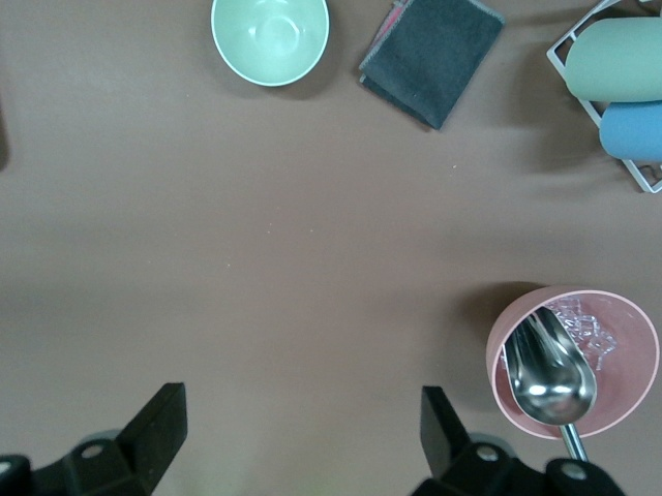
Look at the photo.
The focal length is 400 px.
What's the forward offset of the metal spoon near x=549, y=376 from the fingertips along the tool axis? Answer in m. 0.31 meters
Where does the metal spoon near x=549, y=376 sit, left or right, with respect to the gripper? Right
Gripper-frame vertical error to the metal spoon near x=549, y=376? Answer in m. 0.13 meters down
